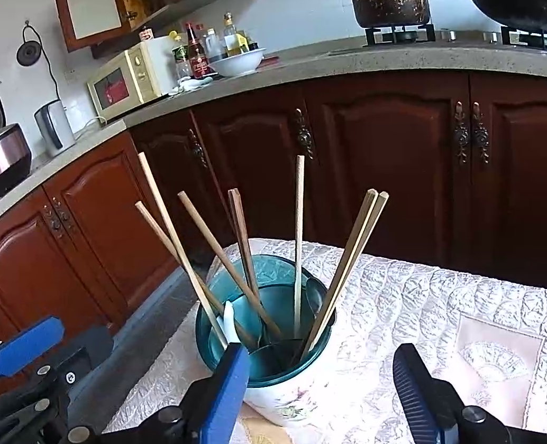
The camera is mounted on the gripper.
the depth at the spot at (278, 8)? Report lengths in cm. The spot at (278, 8) sits 121.2 cm from the camera.
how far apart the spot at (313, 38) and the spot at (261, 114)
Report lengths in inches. The distance separating the spot at (313, 38) and the spot at (261, 114) is roughly 23.9 in.
